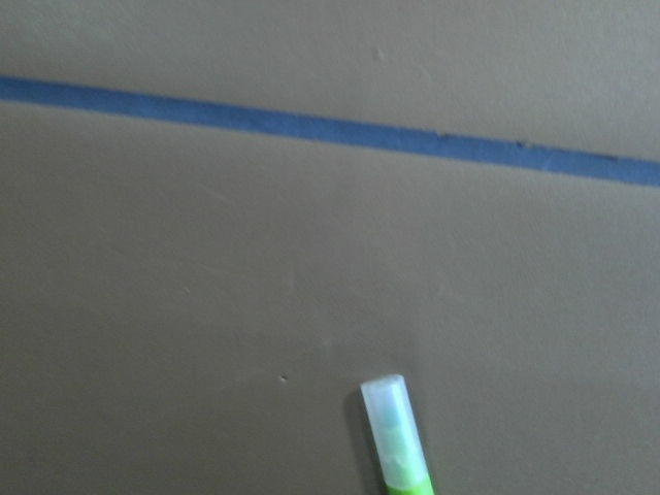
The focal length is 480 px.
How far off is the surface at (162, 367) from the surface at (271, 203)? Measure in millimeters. Straight line: 75 mm.
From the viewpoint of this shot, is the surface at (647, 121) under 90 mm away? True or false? false
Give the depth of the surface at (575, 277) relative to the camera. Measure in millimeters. 181 mm.
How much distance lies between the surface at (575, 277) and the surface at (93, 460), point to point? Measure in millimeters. Around 194 mm, point to point.
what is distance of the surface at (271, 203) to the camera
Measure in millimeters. That's 185 mm.
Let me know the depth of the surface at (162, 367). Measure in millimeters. Approximately 181 mm.
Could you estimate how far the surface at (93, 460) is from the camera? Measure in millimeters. The depth is 180 mm.
